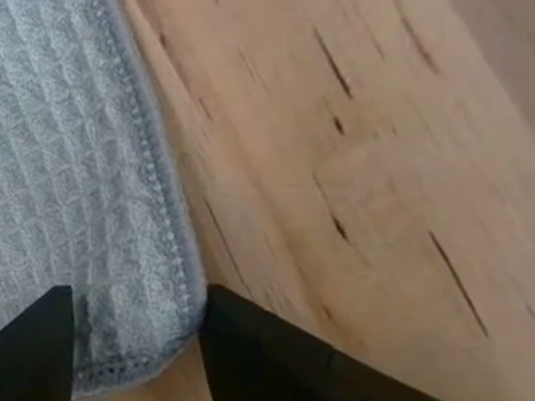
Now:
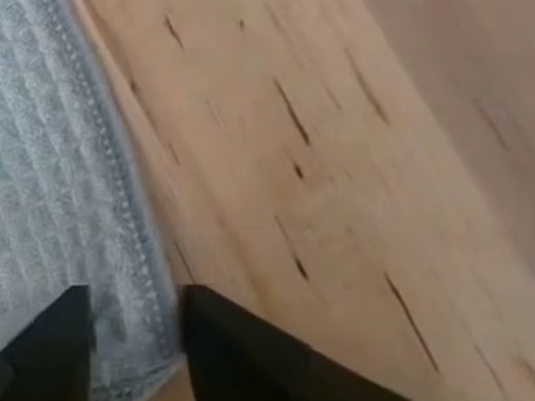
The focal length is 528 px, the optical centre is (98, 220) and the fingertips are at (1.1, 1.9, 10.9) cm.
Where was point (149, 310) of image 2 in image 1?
[173, 276]
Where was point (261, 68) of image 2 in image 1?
[299, 17]
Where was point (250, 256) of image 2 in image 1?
[285, 215]
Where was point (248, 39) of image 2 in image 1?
out of view
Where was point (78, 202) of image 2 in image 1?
[101, 164]
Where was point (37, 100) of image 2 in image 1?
[63, 60]
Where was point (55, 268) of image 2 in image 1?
[77, 233]
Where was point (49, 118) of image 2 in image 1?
[74, 78]
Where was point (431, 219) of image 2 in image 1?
[481, 173]
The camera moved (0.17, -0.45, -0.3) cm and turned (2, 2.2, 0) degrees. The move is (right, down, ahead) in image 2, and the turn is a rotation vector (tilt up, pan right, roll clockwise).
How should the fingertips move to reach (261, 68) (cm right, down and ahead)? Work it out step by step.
Same point in image 1: (299, 17)
Lens distortion: small
Without the rotation = (299, 17) rotated by (-2, -2.2, 0) degrees = (274, 40)
Disparity in y = 40 - 68 = -28 px
Pixels from centre = 40 - 220 = -180 px
Depth = (focal length * move down - pixels from centre * move ahead) / disparity = (528 * (-0.45) - (-180) * (-0.3)) / (-28) = (-237.6 - 54) / (-28) = -291.6 / (-28) = 10.4 cm
Right of the camera = (x - centre x) * depth / focal length = (261 - 98) * 10.4 / 528 = 3.2 cm
Down from the camera = (y - centre y) * depth / focal length = (68 - 220) * 10.4 / 528 = -3.0 cm
From the fingertips = (right, down, depth) - fingertips = (3.2, -3.0, 10.4) - (1.1, 1.9, 10.9) = (2.1, -4.9, -0.5) cm
Between the fingers? no
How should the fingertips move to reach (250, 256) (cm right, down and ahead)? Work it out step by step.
Same point in image 1: (285, 215)
Lens distortion: small
Without the rotation = (285, 215) rotated by (-2, -2.2, 0) degrees = (263, 233)
Disparity in y = 233 - 256 = -23 px
Pixels from centre = 233 - 220 = 13 px
Depth = (focal length * move down - pixels from centre * move ahead) / disparity = (528 * (-0.45) - 13 * (-0.3)) / (-23) = (-237.6 - (-3.9)) / (-23) = -233.7 / (-23) = 10.2 cm
Right of the camera = (x - centre x) * depth / focal length = (250 - 98) * 10.2 / 528 = 2.9 cm
Down from the camera = (y - centre y) * depth / focal length = (256 - 220) * 10.2 / 528 = 0.7 cm
From the fingertips = (right, down, depth) - fingertips = (2.9, 0.7, 10.2) - (1.1, 1.9, 10.9) = (1.8, -1.2, -0.7) cm
Between the fingers? maybe
